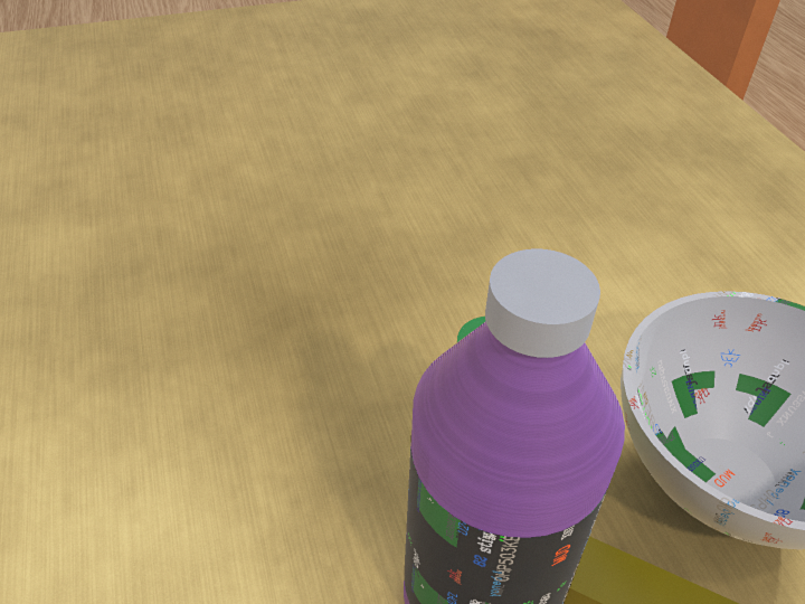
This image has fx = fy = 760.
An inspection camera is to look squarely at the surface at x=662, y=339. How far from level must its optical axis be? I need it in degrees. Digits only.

18

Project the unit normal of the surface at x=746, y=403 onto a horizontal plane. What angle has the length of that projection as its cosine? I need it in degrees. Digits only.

42

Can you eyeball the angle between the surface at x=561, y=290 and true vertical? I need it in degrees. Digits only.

90

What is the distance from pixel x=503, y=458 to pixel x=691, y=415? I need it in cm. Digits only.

21.4

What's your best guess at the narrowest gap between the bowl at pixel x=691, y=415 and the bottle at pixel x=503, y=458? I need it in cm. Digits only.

4.1

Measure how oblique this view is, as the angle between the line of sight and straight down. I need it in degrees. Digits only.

45

